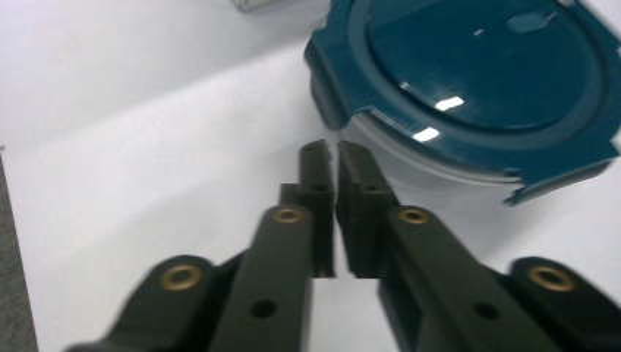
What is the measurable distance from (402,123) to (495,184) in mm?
46

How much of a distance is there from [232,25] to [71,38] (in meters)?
0.111

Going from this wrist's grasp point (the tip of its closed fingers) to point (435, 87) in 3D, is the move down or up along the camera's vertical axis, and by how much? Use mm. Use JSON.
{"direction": "up", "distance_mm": 34}

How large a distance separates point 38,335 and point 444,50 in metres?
0.228

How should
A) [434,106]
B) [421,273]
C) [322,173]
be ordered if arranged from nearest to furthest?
[421,273] → [322,173] → [434,106]

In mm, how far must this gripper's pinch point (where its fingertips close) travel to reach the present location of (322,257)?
34

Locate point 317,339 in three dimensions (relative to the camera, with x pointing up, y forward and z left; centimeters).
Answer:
(-7.8, 15.1, -0.3)

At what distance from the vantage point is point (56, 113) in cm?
19.4

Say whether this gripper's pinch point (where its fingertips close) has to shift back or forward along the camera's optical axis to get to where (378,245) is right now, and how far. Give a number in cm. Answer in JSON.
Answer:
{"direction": "back", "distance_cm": 2.3}

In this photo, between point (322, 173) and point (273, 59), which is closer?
point (322, 173)

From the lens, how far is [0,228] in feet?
0.540

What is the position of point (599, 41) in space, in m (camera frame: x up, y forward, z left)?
(0.068, 0.160, -0.147)

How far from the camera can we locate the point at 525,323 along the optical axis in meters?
0.049

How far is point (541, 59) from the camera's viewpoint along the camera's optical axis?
15.1 centimetres

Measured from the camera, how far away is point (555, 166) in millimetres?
128

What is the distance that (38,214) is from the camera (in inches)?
6.60

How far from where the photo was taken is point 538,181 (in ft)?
0.409

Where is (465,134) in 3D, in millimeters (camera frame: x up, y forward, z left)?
(18, 132, -64)

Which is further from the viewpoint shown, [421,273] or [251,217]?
[251,217]

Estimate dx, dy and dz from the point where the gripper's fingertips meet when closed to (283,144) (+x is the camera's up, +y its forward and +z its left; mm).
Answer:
(15, 89, 22)

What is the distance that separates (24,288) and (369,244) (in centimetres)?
17.2

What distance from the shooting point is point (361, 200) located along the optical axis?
0.275 feet

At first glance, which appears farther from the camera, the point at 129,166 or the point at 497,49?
the point at 129,166

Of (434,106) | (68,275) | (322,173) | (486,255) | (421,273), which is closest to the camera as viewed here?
(421,273)

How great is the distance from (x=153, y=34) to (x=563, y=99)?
25.3cm

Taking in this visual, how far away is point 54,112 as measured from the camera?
0.194 metres

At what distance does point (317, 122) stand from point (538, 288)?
0.534 feet
